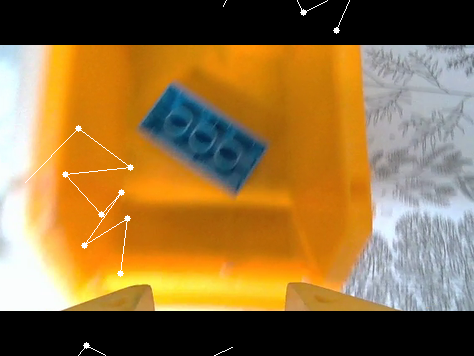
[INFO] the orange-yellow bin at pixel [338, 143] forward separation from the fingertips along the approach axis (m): 0.050
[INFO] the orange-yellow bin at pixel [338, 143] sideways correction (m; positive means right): 0.047
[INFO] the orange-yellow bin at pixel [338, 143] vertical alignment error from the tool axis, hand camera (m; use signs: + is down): -0.030
